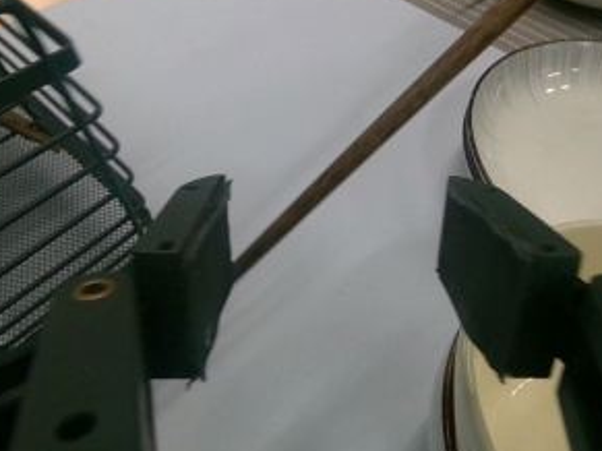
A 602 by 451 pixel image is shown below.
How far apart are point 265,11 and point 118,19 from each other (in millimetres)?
114

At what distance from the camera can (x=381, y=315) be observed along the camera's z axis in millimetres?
214

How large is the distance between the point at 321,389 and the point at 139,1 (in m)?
0.331

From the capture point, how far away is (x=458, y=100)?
29.6 cm

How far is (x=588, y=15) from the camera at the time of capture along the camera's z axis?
1.150ft

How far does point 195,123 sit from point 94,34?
12.8 cm

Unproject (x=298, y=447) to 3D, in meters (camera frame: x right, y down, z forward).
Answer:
(-0.001, 0.091, 0.184)

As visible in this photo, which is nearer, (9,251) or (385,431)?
(385,431)

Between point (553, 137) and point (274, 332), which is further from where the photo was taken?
point (553, 137)

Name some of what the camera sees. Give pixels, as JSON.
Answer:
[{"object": "stick", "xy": [387, 114]}]

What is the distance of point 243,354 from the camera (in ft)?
0.671

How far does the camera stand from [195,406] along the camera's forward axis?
0.193 m

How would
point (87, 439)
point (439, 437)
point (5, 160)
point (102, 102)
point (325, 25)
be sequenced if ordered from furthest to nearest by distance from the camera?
1. point (325, 25)
2. point (102, 102)
3. point (5, 160)
4. point (439, 437)
5. point (87, 439)

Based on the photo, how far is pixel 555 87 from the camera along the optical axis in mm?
273

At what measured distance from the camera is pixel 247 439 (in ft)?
0.610

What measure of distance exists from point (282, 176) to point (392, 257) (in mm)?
78

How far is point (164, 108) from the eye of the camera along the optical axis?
0.291 metres

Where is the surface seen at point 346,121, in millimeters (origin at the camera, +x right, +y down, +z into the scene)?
(29, -67, 286)
